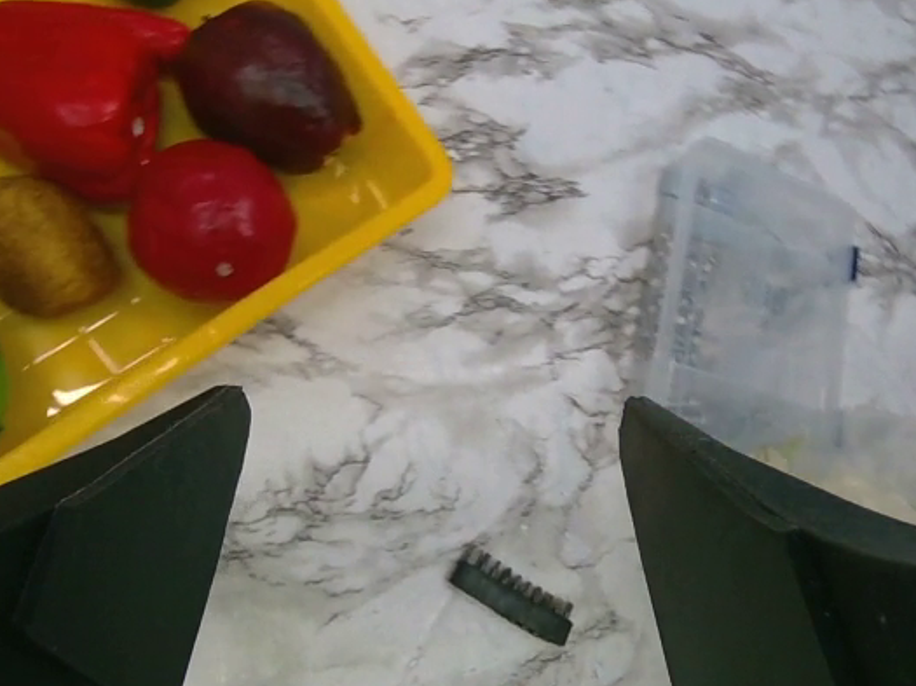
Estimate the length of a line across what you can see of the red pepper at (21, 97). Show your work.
True size ≈ 7.1 cm
Opposite edges: (3, 156), (51, 2)
Size in the image = √((51 − 3)² + (156 − 2)²) = 161 px
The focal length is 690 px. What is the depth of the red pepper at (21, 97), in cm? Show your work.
Depth = focal length × true size ÷ size in the image = 690 × 7.1 ÷ 161 = 30.4 cm
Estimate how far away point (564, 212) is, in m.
0.435
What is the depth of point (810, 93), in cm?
53.6
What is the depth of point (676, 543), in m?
0.110
